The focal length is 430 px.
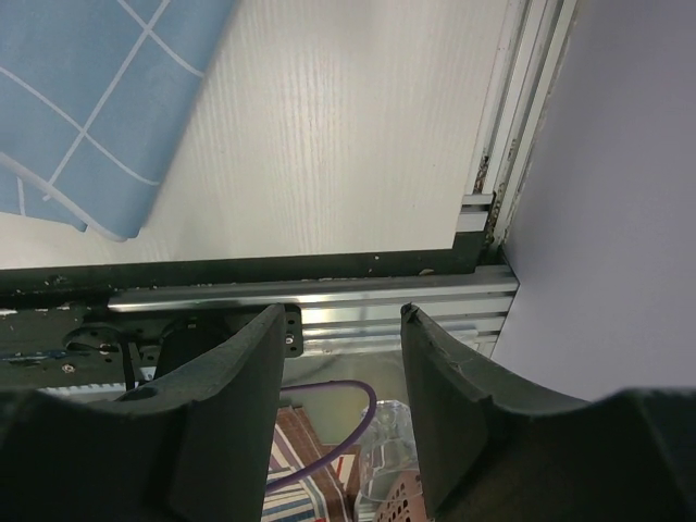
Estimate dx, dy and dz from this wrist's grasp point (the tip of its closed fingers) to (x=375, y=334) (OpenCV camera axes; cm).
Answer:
(3.0, 5.7, 29.0)

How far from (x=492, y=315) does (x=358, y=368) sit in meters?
0.155

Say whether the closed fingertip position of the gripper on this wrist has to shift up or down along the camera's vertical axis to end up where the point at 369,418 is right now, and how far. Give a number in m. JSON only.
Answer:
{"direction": "down", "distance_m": 0.120}

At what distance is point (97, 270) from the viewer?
0.367 m

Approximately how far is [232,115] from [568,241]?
27.6cm

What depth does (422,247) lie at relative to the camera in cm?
37.5

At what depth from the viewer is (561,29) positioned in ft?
1.035

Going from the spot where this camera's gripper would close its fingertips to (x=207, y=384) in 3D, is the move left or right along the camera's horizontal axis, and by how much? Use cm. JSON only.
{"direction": "left", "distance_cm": 2.5}

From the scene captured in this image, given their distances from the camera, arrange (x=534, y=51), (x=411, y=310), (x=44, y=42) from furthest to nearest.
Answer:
(x=534, y=51), (x=44, y=42), (x=411, y=310)

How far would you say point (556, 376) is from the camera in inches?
14.57

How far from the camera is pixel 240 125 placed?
0.945ft

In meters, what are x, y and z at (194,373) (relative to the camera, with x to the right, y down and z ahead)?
(-0.031, 0.023, 0.086)

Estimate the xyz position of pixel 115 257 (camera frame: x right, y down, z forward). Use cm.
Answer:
(-19.1, -0.4, 34.6)

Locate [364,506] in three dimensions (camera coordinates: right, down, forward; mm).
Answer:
(28, 407, 704)

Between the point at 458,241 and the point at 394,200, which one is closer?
the point at 394,200

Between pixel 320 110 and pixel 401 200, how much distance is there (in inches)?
3.86

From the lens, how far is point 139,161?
0.957ft

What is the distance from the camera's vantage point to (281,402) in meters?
0.496

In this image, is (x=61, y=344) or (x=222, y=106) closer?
(x=222, y=106)

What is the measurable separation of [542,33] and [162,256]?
0.339 m

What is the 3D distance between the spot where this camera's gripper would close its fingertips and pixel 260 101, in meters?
0.187

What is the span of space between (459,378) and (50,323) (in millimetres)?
420

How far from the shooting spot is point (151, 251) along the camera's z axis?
0.347 meters

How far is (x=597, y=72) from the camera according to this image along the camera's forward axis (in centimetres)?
29.7

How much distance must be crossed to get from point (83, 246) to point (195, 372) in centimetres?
30.9

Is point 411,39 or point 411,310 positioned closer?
point 411,310

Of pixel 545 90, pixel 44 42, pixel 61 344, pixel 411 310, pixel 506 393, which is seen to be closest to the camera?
pixel 506 393
